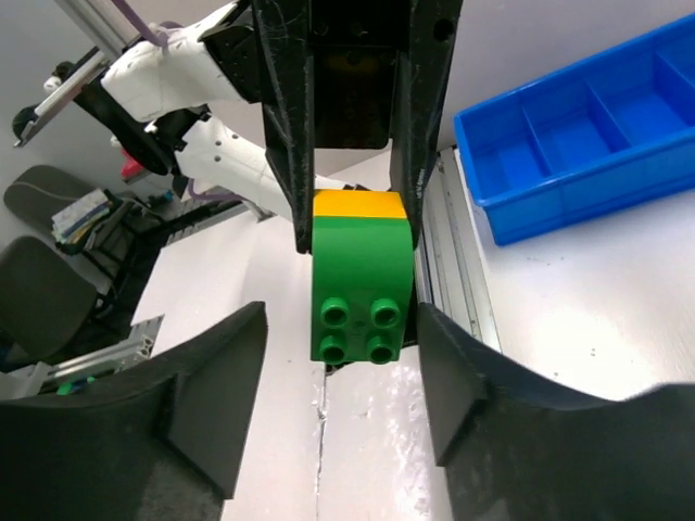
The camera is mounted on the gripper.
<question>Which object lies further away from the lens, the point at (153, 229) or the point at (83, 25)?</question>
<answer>The point at (153, 229)</answer>
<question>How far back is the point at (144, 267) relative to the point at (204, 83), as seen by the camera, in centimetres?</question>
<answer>224.6 cm</answer>
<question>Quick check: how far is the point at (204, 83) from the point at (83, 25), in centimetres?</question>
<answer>36.5 cm</answer>
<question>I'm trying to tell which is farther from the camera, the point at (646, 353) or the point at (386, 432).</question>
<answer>The point at (386, 432)</answer>
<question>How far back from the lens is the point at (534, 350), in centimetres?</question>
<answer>43.2 cm</answer>
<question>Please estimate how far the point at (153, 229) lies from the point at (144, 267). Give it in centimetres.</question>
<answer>28.6 cm</answer>
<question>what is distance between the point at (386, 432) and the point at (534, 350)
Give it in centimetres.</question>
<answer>17.7 cm</answer>
